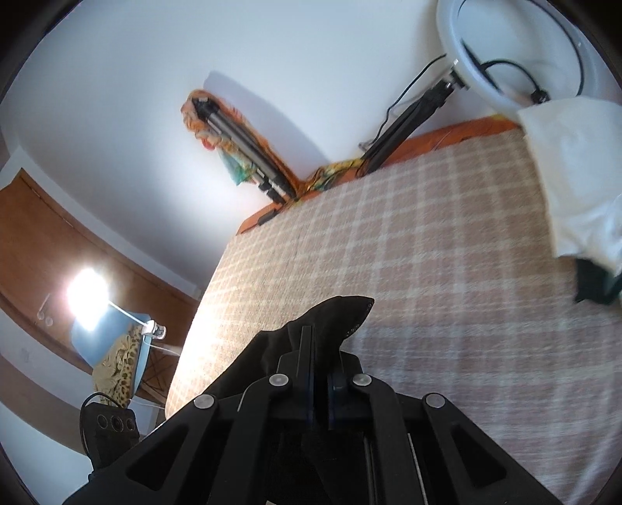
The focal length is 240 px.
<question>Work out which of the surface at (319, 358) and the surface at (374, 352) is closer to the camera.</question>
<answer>The nearer one is the surface at (319, 358).</answer>
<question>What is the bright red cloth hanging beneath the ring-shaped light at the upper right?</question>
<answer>The cloth beneath the ring-shaped light is white, not red.</answer>
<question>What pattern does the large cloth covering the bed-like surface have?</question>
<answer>It has a plaid pattern of pale crossing lines on a beige-brown background.</answer>
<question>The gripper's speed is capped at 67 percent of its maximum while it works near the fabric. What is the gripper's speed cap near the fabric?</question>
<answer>67 percent of its maximum</answer>
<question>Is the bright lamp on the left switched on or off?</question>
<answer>Switched on</answer>
